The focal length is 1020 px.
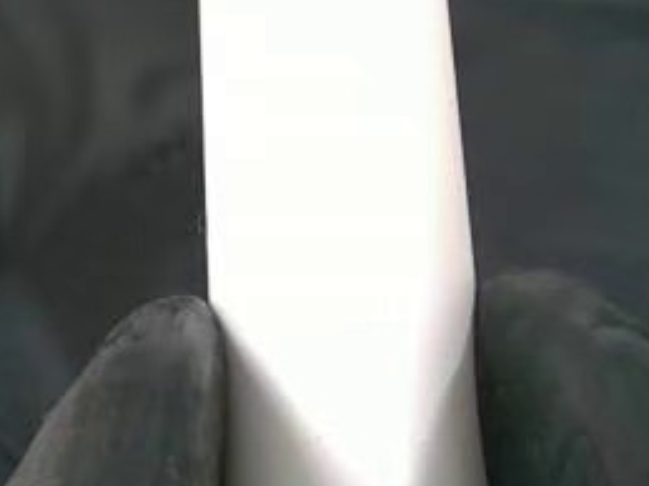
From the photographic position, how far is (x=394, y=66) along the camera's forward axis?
10.0 centimetres

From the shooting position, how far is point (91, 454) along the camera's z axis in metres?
0.068

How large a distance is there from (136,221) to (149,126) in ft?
0.181

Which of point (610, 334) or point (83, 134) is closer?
point (610, 334)

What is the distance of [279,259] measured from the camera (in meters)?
0.092

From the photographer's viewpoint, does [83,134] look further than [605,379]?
Yes

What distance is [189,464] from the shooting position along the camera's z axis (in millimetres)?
69

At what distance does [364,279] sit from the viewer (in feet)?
0.295

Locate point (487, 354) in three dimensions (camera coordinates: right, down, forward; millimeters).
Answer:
(13, 9, 84)

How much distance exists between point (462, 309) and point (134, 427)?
33mm

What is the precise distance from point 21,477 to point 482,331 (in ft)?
0.129

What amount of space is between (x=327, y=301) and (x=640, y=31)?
0.265 metres

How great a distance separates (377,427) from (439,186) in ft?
0.075

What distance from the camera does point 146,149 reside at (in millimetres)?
325

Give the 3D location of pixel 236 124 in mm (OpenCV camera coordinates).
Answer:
(-9, -12, 100)

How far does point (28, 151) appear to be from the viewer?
0.332 metres

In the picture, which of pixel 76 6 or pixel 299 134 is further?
pixel 76 6

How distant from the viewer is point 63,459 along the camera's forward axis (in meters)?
0.068

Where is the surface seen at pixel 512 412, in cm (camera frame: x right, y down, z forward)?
(1.4, 1.3, 7.9)

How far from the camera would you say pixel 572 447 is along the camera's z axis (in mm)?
70
